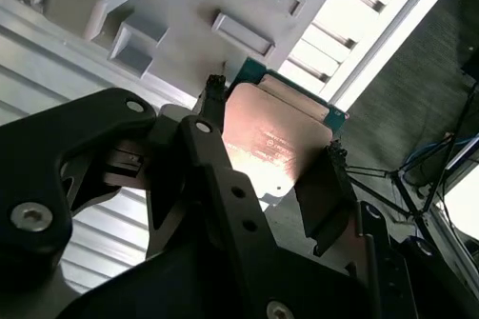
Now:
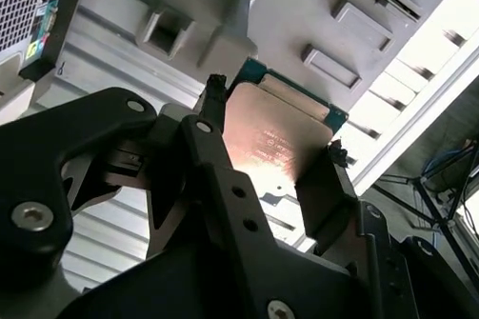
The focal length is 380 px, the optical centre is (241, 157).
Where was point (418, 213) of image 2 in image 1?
[395, 207]
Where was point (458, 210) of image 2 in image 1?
[437, 204]
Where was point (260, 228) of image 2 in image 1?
on the gripper
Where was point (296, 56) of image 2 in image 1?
[207, 23]
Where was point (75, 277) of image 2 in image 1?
hidden
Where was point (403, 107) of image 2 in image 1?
[327, 79]
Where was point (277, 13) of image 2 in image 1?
out of view
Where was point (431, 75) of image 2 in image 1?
[353, 44]
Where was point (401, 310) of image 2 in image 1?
on the gripper
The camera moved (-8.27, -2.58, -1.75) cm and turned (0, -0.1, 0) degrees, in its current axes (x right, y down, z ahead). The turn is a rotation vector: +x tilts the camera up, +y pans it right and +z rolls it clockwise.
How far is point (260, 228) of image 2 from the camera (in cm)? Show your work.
In image 1: it moves with the camera, so can't triangulate
Depth by eye ~ 7.9 cm
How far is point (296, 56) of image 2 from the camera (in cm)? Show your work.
In image 1: (207, 23)
Lens distortion: small
Corrected for the turn = (207, 23) rotated by (0, 0.1, 0) degrees = (208, 23)
Disparity in x = 208 - 296 = -88 px
Pixels from centre = 208 - 241 = -33 px
Depth = (focal length * move right - pixels from centre * move ahead) / disparity = (380 * (-8.27) - (-33) * (-1.75)) / (-88) = (-3142.6 - 57.75) / (-88) = -3200.35 / (-88) = 36.4 cm
